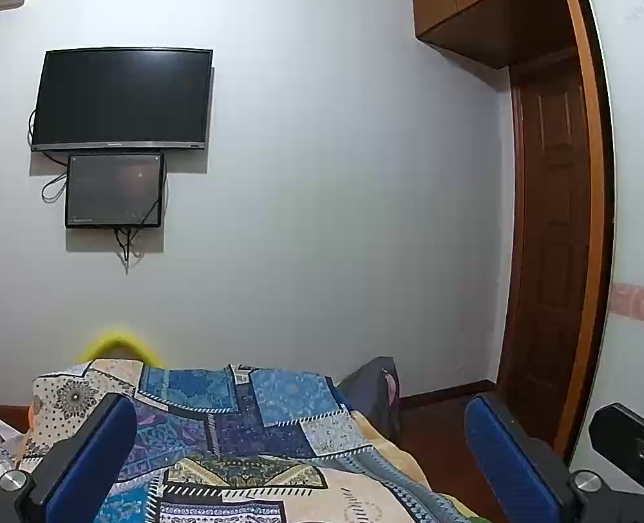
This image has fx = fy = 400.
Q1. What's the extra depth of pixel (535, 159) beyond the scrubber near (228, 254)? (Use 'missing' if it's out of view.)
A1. missing

Q2. How far from the camera would you say pixel (278, 171) is?
A2. 1.66 meters, roughly.

